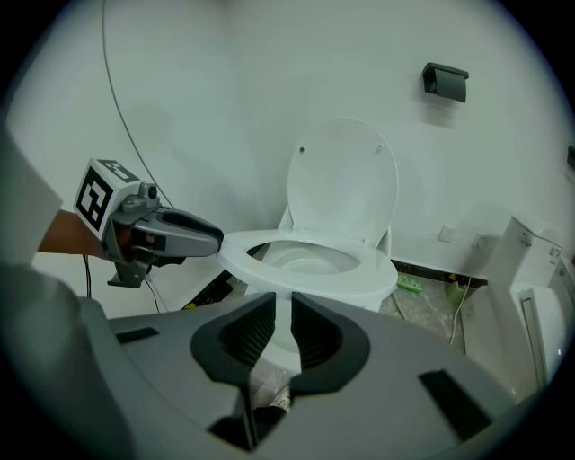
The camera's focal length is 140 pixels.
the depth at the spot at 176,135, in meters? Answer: 0.486 m.
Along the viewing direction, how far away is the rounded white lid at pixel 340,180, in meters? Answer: 0.416 m.
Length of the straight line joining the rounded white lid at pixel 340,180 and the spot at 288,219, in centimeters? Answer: 25.6 cm.
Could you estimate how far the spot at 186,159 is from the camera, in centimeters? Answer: 57.2 cm.
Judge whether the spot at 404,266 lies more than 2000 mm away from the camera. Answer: No.
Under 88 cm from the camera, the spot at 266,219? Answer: No.
